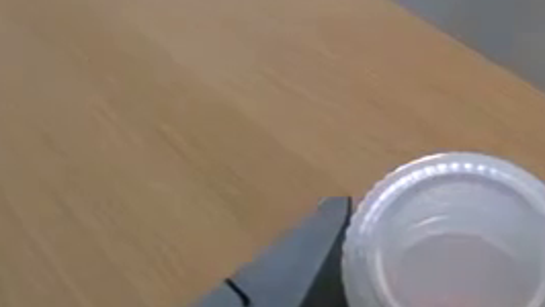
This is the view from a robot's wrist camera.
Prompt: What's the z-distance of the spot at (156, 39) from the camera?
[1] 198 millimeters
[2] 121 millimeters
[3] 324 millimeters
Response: [1]

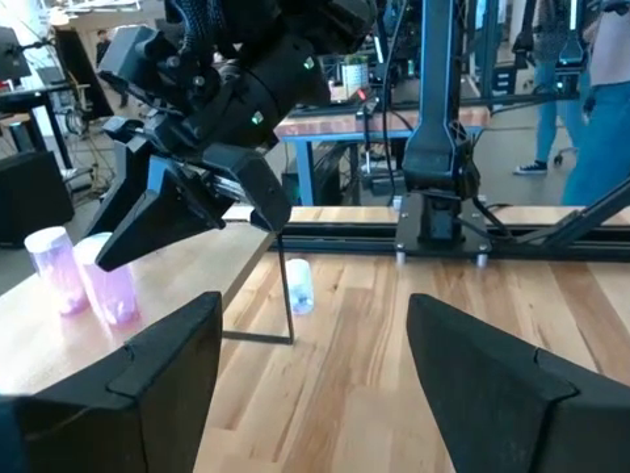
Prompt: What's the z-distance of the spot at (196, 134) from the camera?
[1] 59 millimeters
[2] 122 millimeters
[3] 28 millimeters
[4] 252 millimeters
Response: [4]

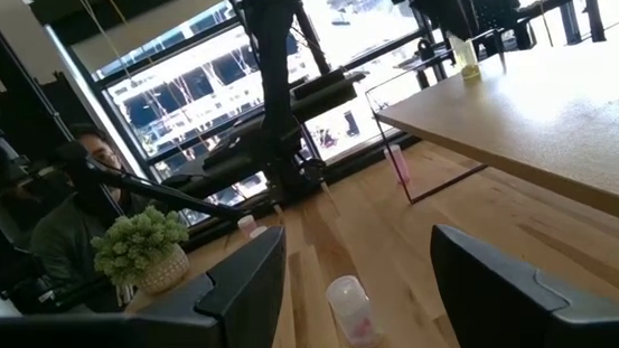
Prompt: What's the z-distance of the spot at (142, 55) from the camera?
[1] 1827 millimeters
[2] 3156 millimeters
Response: [2]

